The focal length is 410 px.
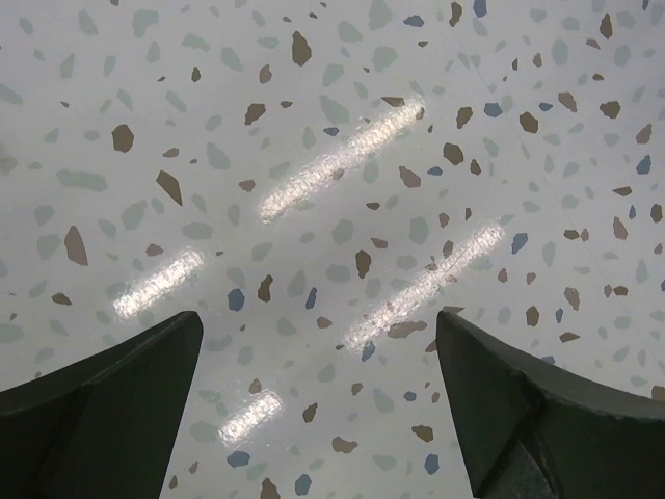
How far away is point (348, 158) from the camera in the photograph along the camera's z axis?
300 mm

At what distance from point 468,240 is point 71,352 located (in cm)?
29.5

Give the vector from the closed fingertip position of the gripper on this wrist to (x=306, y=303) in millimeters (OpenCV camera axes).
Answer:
(-16, 12, 147)

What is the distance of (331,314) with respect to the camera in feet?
0.981

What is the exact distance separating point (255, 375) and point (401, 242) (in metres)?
0.145

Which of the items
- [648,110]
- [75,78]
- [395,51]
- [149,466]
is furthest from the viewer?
[648,110]

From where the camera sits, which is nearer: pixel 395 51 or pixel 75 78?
pixel 75 78

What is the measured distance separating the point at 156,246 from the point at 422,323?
0.660 feet

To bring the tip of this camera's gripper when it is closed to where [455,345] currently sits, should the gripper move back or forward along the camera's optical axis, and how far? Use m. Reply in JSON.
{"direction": "back", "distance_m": 0.023}

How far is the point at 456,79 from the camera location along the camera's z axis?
314 millimetres

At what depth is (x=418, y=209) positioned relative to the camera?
309 millimetres

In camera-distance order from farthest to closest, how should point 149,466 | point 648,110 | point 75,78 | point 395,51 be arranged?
point 648,110, point 395,51, point 75,78, point 149,466

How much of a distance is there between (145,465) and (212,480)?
0.214 m

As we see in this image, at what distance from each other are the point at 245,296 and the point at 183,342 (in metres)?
0.159

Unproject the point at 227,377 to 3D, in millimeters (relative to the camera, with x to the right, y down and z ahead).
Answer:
(-80, 89, 287)

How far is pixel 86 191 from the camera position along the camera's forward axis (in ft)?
0.889

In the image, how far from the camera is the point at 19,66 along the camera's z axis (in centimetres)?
26.3

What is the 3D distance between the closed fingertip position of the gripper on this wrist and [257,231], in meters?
0.155

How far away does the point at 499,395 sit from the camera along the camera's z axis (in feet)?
0.303

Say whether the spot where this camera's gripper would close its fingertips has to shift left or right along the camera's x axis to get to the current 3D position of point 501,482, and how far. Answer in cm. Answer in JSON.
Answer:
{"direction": "right", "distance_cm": 4.5}

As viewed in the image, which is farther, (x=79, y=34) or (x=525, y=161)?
(x=525, y=161)

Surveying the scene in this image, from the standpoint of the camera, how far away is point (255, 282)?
290 millimetres

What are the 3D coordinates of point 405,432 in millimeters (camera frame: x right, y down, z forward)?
(51, 138, 308)

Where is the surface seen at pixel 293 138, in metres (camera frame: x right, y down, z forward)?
(-0.033, -0.083, 0.293)

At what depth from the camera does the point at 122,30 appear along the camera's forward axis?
0.896ft

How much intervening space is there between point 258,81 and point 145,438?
251 millimetres

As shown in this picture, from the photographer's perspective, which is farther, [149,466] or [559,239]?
[559,239]
